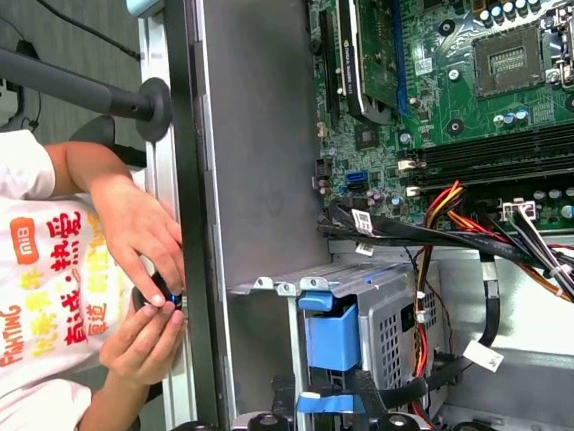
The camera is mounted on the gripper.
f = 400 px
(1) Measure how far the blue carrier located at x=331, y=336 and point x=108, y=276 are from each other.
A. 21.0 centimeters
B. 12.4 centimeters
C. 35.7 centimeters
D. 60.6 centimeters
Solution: D
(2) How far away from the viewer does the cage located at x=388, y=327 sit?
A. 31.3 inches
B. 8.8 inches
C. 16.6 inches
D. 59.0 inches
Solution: B
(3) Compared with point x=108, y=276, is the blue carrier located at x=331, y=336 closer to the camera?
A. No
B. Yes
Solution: B
